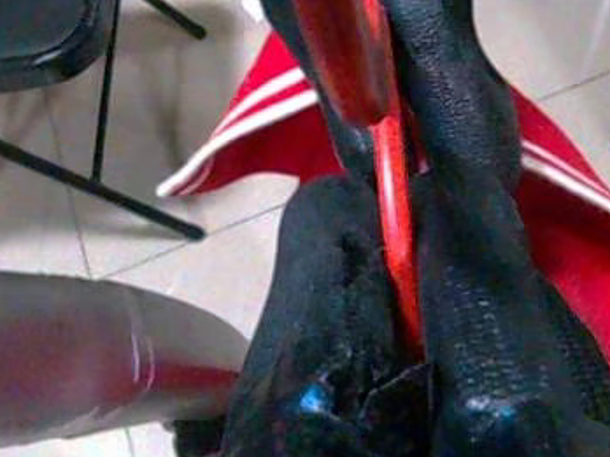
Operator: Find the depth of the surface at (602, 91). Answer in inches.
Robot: 43.8 in from the camera.
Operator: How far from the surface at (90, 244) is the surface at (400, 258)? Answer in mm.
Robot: The distance is about 1047 mm.
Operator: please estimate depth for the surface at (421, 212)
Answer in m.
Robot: The depth is 0.075 m.
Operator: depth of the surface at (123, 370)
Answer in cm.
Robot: Looks like 44.2 cm.
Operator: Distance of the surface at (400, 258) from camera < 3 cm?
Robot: No
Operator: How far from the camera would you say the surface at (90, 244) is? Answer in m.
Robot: About 1.068 m from the camera.
